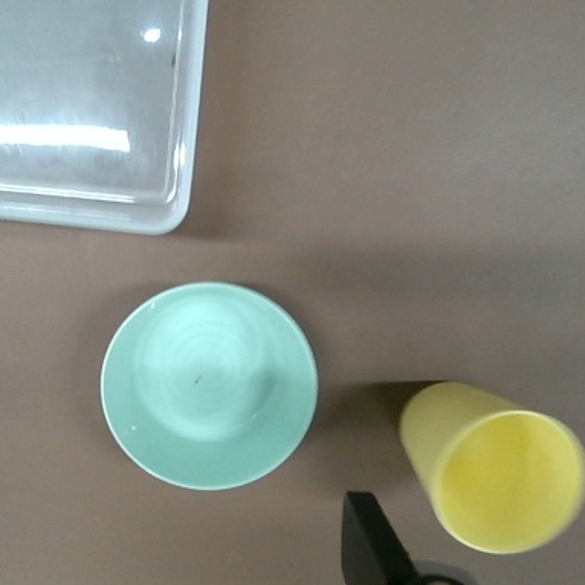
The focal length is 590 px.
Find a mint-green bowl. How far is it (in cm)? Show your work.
Position in the image: (208, 371)
Opposite edges: (101, 386), (316, 386)
Span in pixels = 316 − 101 = 215 px
Physical span ≈ 12.4 cm
Depth = focal length × physical span / span in pixels = 590 × 12.4 / 215 = 34.0 cm
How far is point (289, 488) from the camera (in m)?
0.388
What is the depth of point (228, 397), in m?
0.376
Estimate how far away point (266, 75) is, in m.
0.341
